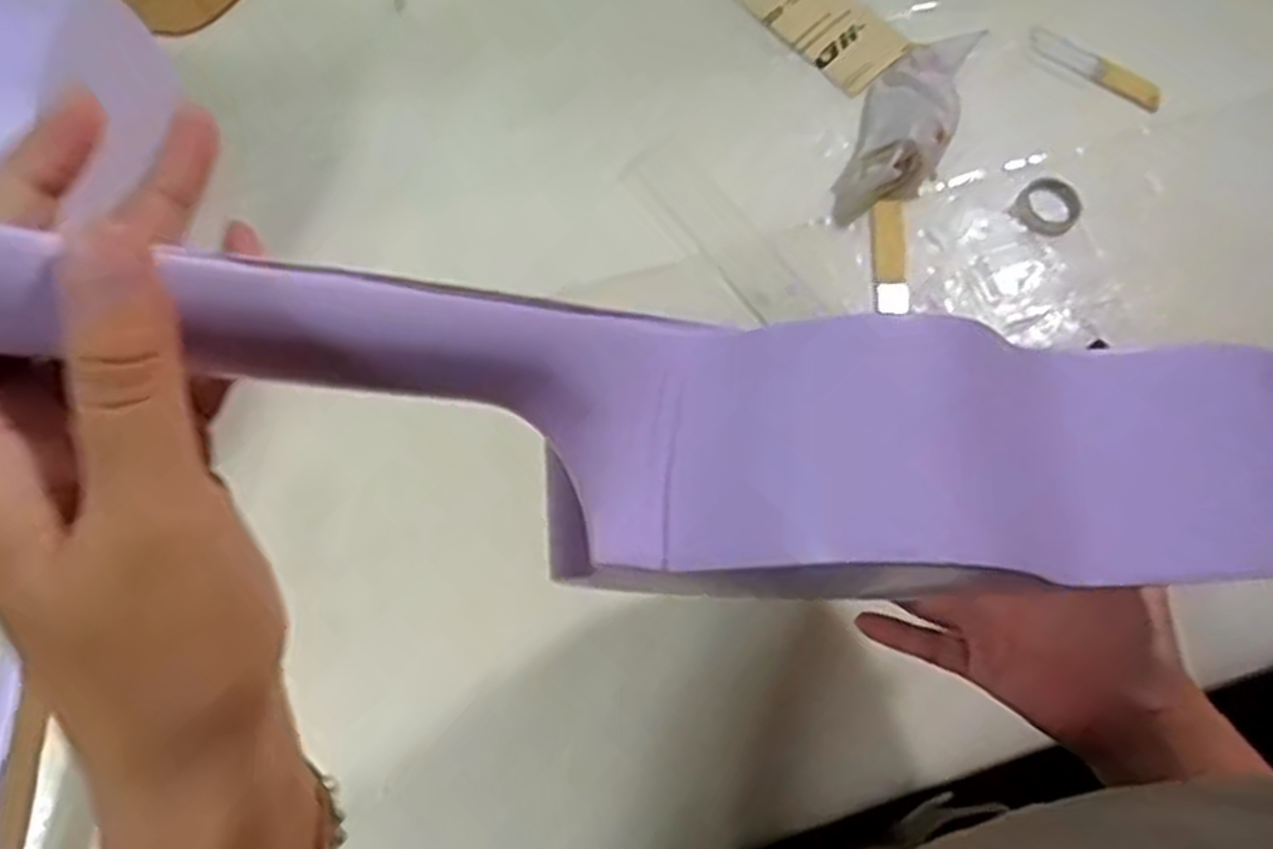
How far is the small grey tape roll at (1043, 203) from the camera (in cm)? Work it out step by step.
Opposite edges: (1022, 188), (1074, 225)
Real size ~ 4.0 cm
Size in the image = sqrt((1074 - 1022)**2 + (225 - 188)**2) = 64 px
Focal length ~ 1010 px
Distance from the camera = focal length * real size / size in the image = 1010 * 4.0 / 64 = 63.1 cm
